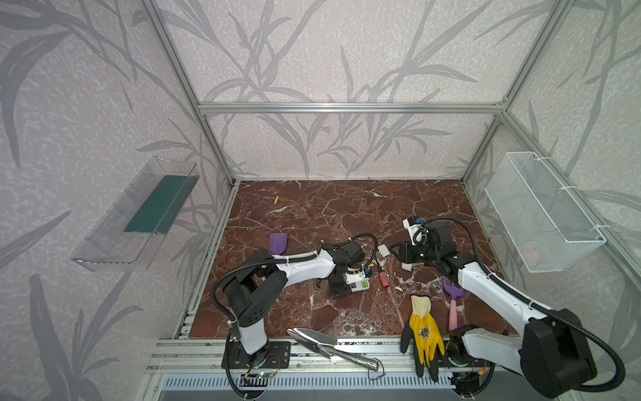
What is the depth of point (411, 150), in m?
1.173
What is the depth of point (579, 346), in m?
0.416
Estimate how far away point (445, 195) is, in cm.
119.0
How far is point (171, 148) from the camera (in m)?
0.851
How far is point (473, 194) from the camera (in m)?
1.233
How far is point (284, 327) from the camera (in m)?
0.812
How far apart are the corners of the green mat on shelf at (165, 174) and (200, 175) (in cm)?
12.9
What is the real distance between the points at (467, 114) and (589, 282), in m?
0.698
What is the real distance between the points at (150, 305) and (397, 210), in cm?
96.7
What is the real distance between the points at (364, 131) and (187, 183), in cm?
71.8
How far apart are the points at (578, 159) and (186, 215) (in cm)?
130.1
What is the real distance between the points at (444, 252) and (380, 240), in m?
0.376
